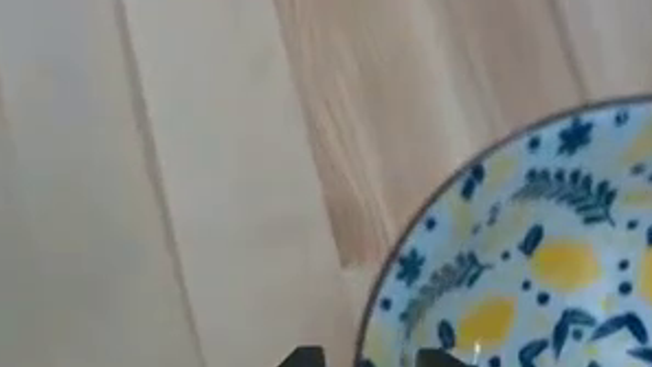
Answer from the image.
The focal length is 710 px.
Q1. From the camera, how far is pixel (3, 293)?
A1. Pixel (3, 293) is at a depth of 20.0 cm.

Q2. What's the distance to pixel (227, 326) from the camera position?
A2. The range from the camera to pixel (227, 326) is 19.4 cm.

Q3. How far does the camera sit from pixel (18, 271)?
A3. The camera is separated from pixel (18, 271) by 20.1 cm.

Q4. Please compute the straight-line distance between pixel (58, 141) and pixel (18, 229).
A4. The distance separating pixel (58, 141) and pixel (18, 229) is roughly 2.8 cm.

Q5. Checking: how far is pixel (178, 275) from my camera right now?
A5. The distance between the lens and pixel (178, 275) is 19.8 cm.

